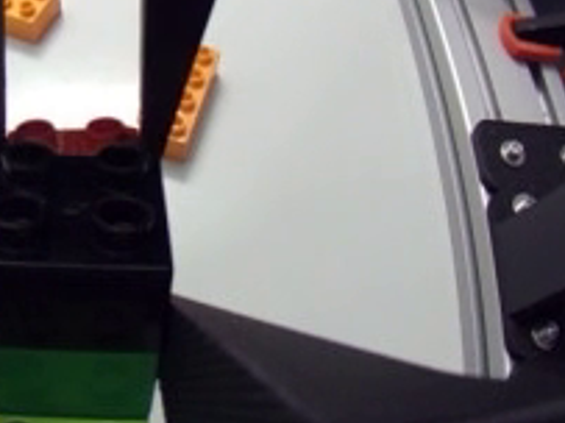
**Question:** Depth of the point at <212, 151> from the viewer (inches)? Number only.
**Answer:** 12.8

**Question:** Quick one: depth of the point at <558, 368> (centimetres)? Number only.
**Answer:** 25.7

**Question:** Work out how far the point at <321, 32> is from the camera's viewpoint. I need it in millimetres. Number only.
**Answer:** 377

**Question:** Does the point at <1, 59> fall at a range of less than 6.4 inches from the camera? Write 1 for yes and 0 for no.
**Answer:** 1

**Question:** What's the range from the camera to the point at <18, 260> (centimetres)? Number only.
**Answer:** 8.5

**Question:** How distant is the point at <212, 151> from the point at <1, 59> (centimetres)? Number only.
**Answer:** 20.0

